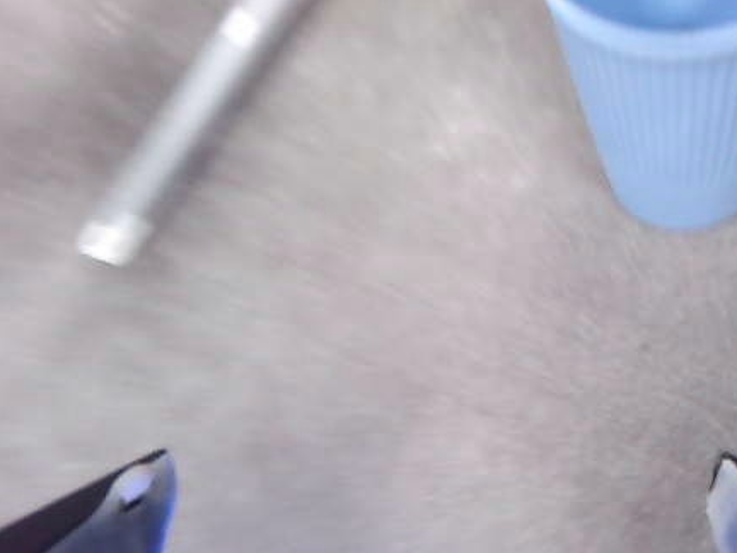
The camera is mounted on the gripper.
If this camera image were flipped horizontally twice, which side of the cup would the grey handle be on: right or left? -> left
A vertical partition drawn in the image halfway between the cup and the grey handle splits the picture in two. Which part holds the cup: right or left? -> right
